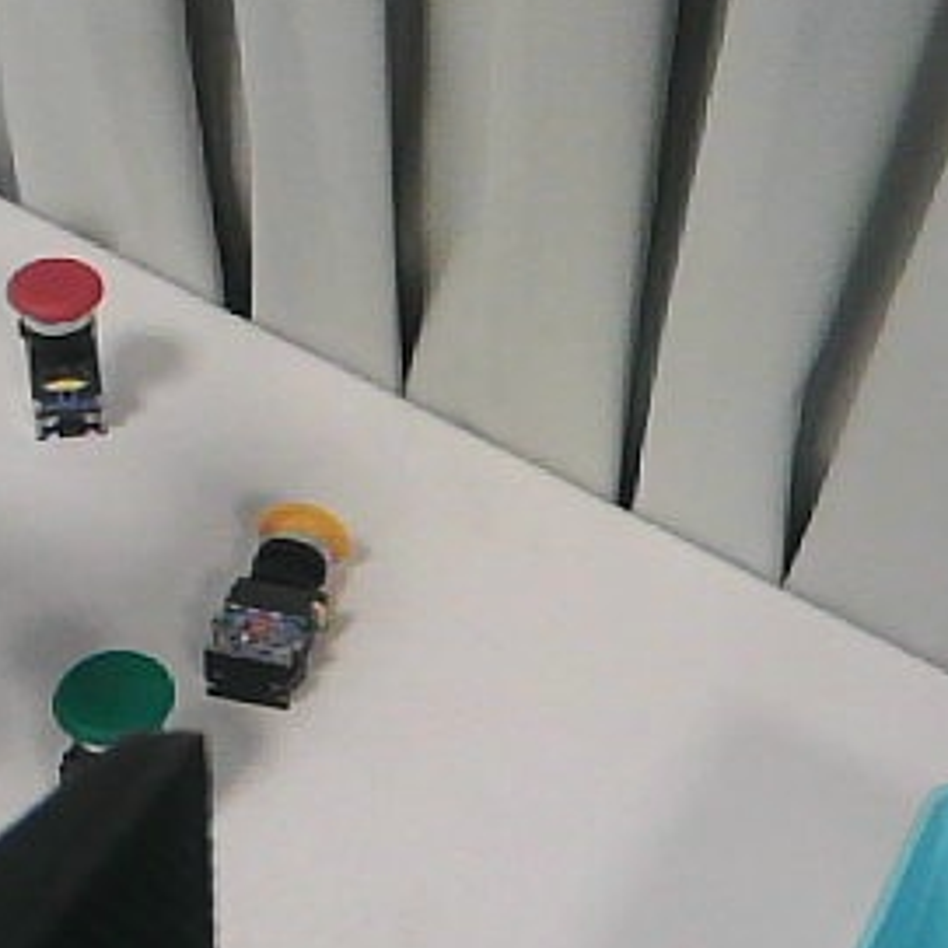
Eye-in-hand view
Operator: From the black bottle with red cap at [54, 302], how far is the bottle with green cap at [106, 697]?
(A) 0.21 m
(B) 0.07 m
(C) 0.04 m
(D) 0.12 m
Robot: (A) 0.21 m
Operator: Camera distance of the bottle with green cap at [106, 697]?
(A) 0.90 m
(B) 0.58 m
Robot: (B) 0.58 m
